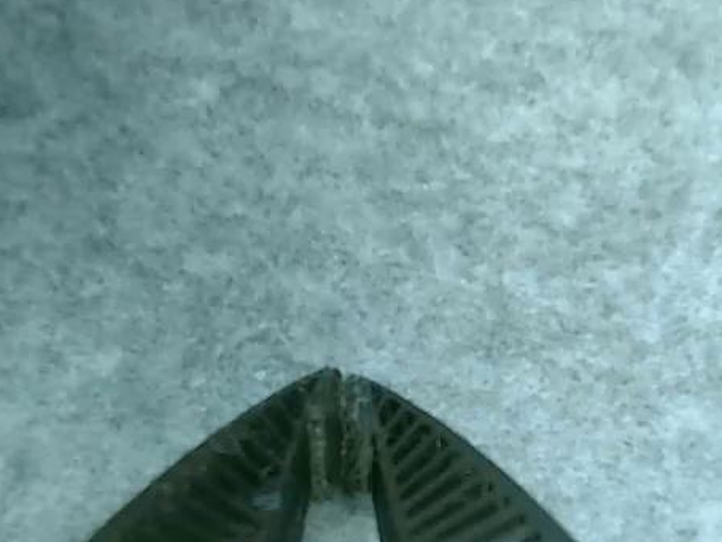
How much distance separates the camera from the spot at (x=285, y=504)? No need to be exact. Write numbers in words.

nine centimetres

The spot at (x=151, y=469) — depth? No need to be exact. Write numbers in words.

twelve centimetres

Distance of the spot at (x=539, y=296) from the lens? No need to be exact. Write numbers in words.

twelve centimetres

